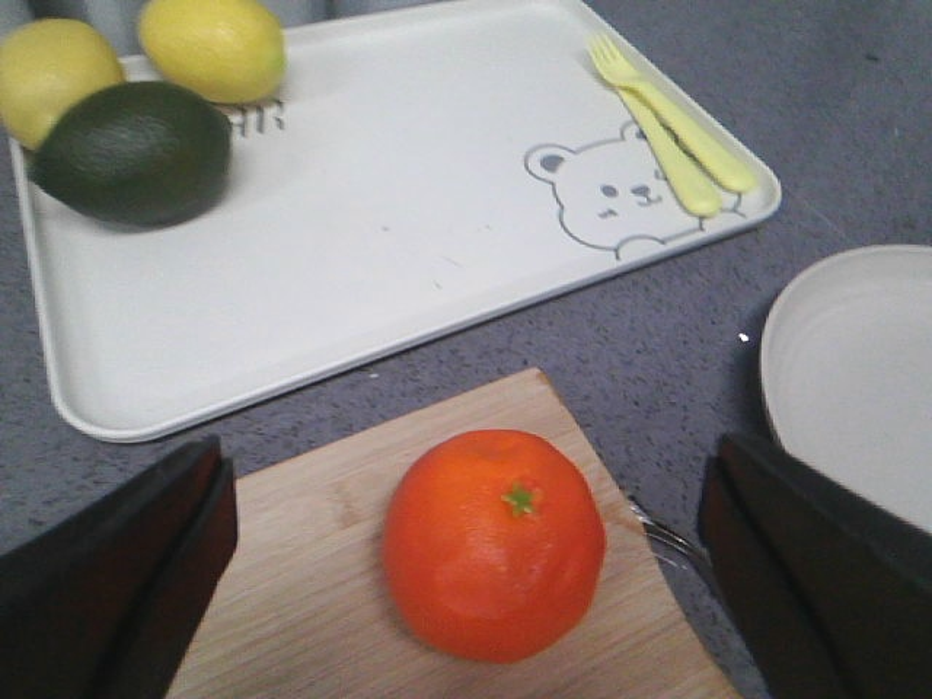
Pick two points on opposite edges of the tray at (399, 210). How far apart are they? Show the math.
Physical size ≈ 37.8 cm
Edges: (37, 298), (665, 77)
Apparent size = √((665 - 37)² + (298 - 77)²) = 666 px
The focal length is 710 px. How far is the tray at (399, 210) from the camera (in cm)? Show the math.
Depth = focal length × physical size / apparent size = 710 × 37.8 / 666 = 40.3 cm
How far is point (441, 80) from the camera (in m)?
0.462
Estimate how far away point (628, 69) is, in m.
0.471
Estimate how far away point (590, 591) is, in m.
0.221
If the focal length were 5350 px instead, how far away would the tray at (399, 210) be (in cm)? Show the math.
Depth = focal length × physical size / apparent size = 5350 × 37.8 / 666 = 303.6 cm
